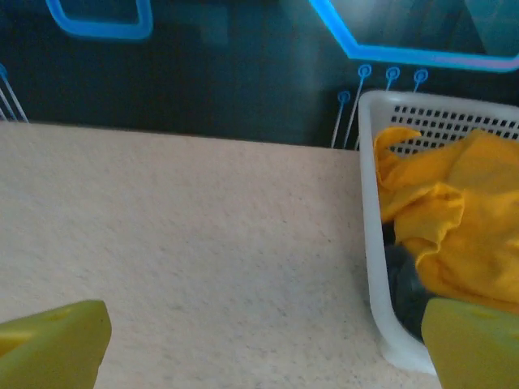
Using clock directions with 12 straight ahead, is the basket at (443, 119) nearer 3 o'clock or 9 o'clock for someone in front of the camera facing it?
A) 9 o'clock
B) 3 o'clock
A) 9 o'clock
Moving the orange fabric at (449, 198) the greatest distance sideways to touch a side border, which border, right or left, would it touch?
A) left
B) right
A) left
Ignoring the half of the frame that the part of the orange fabric at (449, 198) is missing from, which half remains to look at, left or right?
A) left
B) right
B) right
